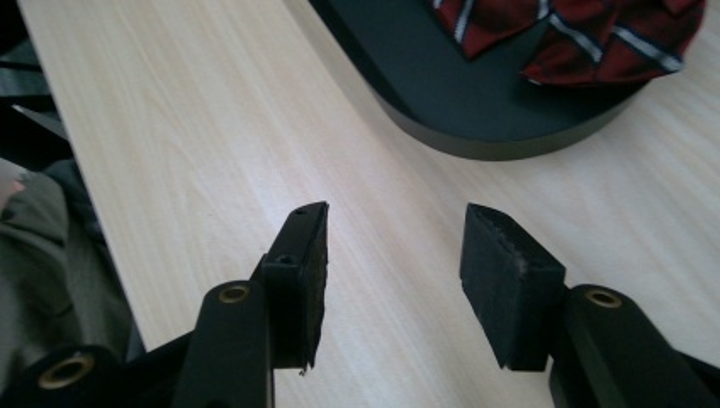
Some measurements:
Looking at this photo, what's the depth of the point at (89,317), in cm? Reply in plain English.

Measured from the camera, the point at (89,317) is 31 cm away.

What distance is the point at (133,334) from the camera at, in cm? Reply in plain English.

The picture puts the point at (133,334) at a depth of 31 cm.

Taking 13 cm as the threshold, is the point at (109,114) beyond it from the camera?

Yes

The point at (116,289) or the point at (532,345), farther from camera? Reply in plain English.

For the point at (116,289) versus the point at (532,345), the deeper object is the point at (116,289).

